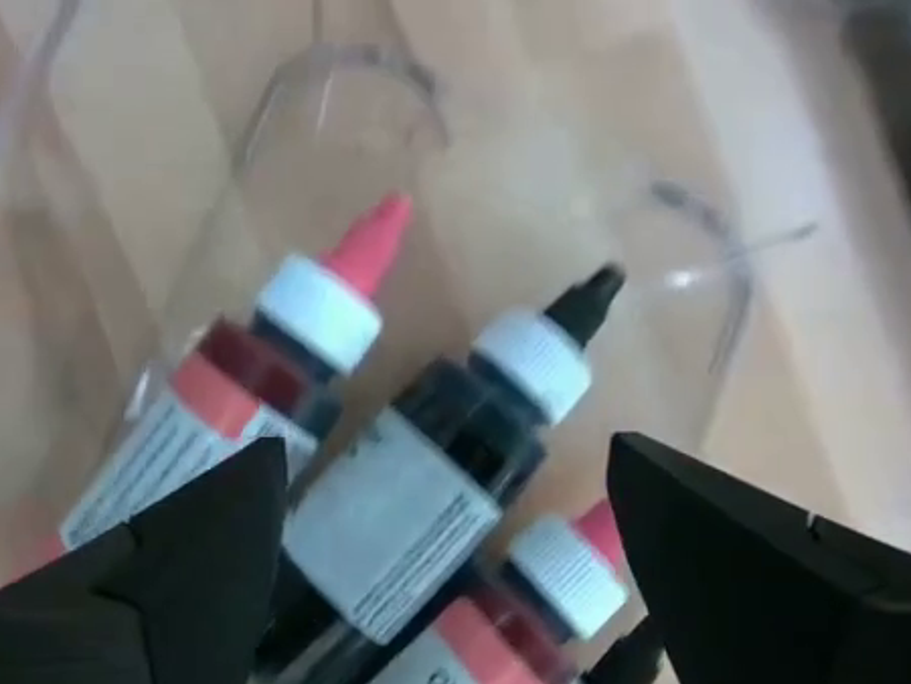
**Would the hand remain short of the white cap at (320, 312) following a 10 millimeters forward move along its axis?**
Yes

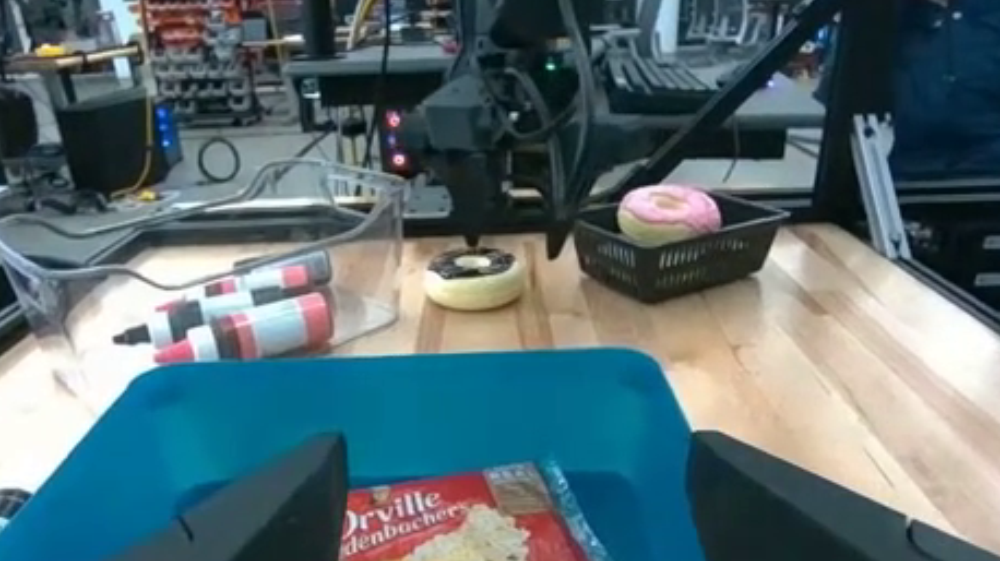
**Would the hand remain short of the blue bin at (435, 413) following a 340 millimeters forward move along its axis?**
No

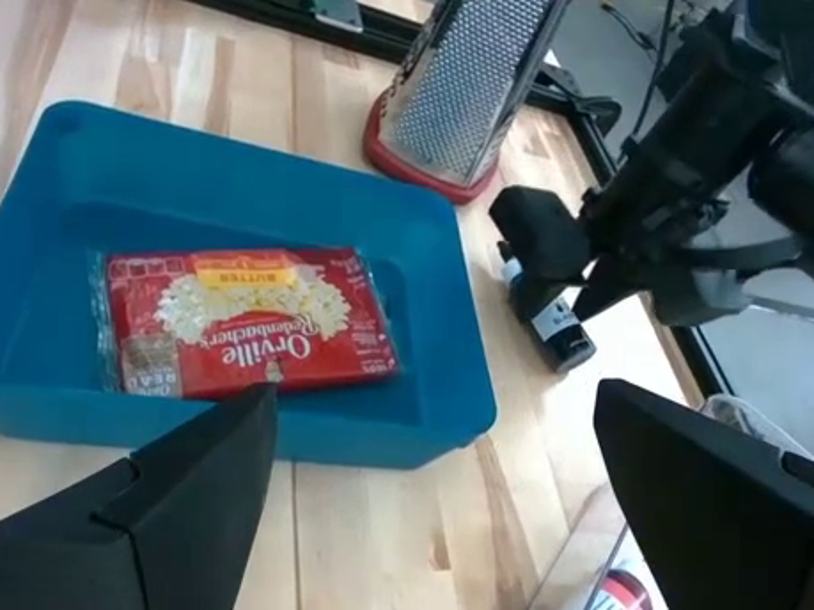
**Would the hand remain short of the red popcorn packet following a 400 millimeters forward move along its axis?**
No

